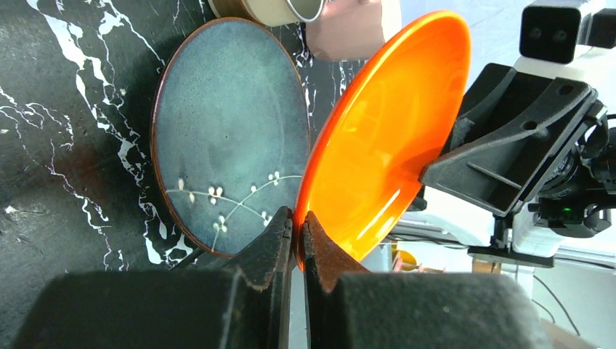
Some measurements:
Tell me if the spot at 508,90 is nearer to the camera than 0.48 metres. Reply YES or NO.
YES
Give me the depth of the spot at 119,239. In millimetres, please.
225 millimetres
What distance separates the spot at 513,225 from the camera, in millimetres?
509 millimetres
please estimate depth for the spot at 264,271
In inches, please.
3.0 inches
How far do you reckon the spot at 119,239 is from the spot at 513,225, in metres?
0.556 metres
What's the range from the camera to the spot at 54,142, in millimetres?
187 millimetres
